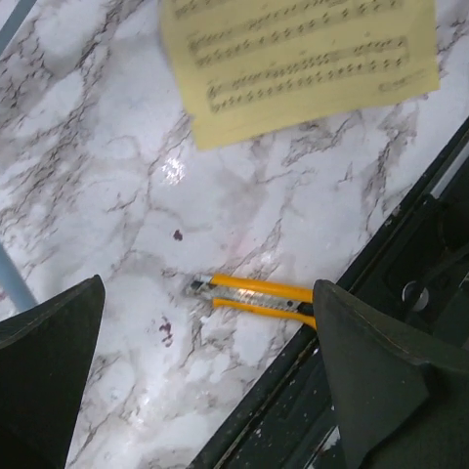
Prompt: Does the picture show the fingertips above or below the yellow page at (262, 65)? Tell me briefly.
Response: The fingertips appear below the yellow page at (262, 65) in the picture.

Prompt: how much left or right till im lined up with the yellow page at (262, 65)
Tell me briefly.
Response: Looks like 1.7 inches to the right.

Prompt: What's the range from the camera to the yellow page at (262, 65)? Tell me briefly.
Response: Somewhere near 14.3 inches.

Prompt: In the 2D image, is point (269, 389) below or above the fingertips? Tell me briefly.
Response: In the 2D image, point (269, 389) is below the fingertips.

